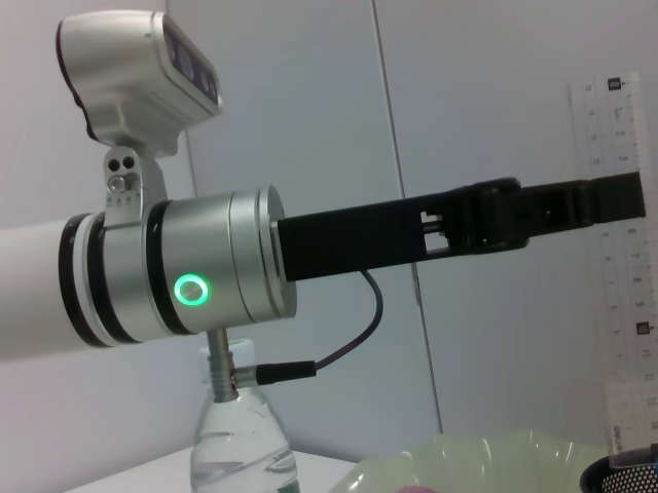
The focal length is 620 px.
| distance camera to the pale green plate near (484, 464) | 19 inches |
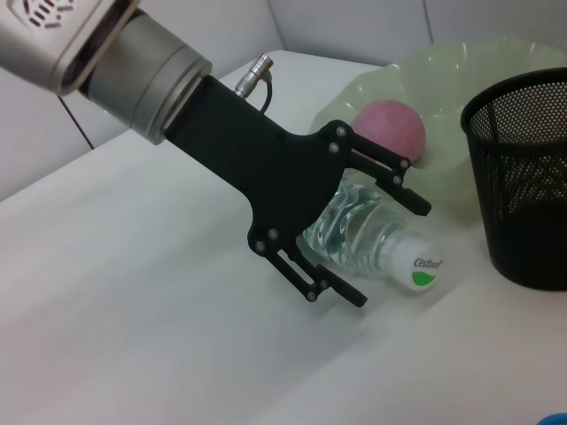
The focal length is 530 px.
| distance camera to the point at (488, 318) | 12 inches |
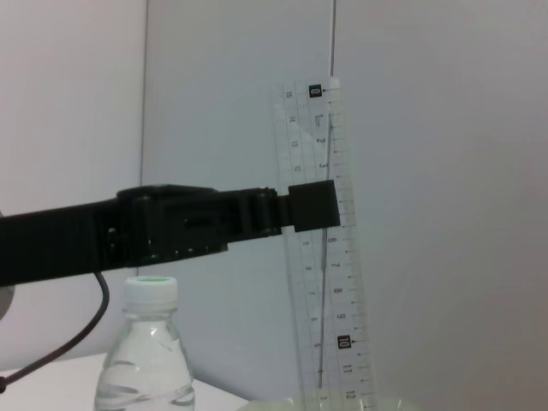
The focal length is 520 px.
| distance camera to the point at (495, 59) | 17 inches |
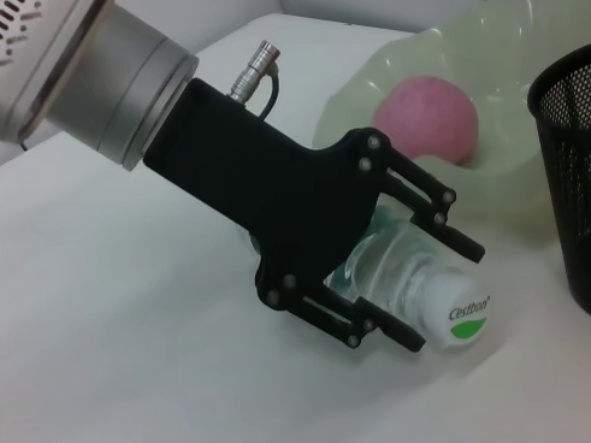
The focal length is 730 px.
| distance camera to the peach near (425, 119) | 17 inches |
